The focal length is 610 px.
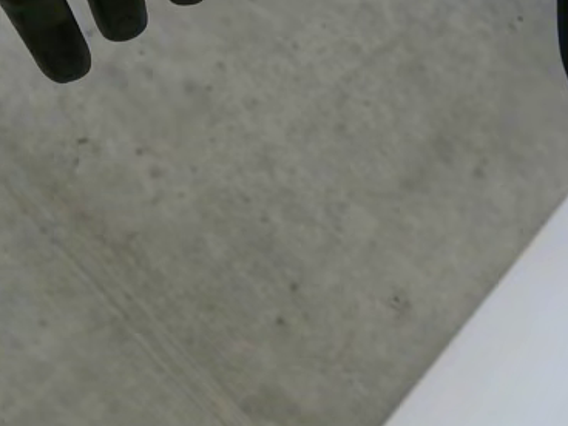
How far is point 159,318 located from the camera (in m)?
0.60

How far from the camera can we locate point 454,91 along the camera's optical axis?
0.77 metres

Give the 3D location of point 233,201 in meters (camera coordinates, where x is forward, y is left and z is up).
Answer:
(0.649, 0.053, 0.012)

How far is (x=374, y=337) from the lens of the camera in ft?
2.14

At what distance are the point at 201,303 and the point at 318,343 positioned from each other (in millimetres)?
129

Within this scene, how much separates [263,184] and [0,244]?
266mm

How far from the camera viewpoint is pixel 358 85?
73.1cm

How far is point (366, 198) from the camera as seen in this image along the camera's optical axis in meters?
0.69

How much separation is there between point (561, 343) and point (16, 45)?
58.9 centimetres

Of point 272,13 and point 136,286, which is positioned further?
point 272,13

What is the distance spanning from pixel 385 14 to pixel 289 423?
0.51 meters

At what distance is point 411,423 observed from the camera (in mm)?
573

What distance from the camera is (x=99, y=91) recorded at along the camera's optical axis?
64.1cm

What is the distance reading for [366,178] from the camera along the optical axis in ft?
2.29

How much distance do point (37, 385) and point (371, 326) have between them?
0.33 m

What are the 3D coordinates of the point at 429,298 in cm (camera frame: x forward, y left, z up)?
(68.1, -16.5, -9.7)

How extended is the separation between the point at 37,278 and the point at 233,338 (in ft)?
0.64

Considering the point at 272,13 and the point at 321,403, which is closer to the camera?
the point at 321,403

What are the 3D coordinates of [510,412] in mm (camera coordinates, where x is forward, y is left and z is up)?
(446, -169, -150)

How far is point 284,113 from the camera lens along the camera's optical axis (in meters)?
0.69

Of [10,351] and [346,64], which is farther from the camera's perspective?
[346,64]
